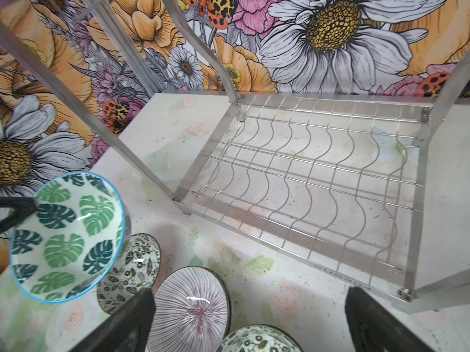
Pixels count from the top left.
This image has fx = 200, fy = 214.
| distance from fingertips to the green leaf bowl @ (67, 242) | 10.2 inches. |
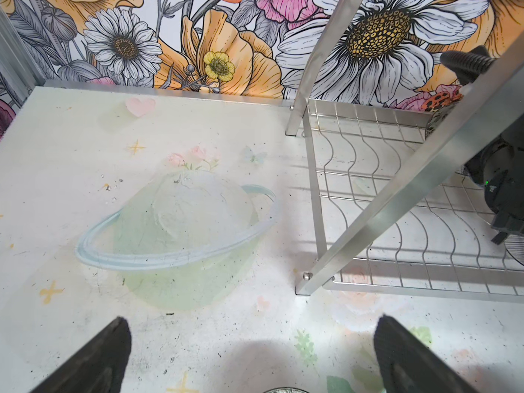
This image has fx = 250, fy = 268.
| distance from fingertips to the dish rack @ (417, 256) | 14.7 inches. |
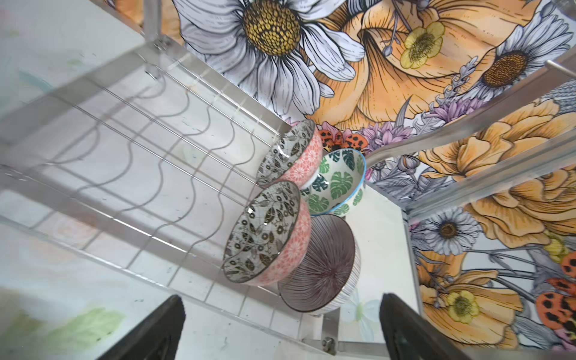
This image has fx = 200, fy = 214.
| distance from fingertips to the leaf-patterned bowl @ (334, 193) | 10.8 inches. |
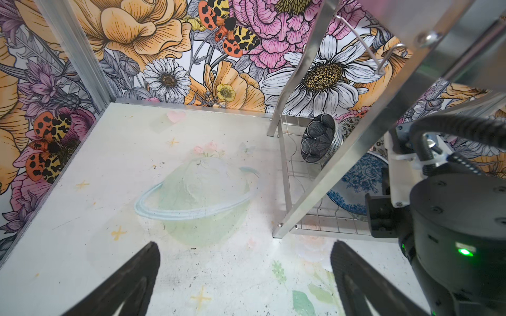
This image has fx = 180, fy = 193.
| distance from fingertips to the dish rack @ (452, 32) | 6.0 inches. |
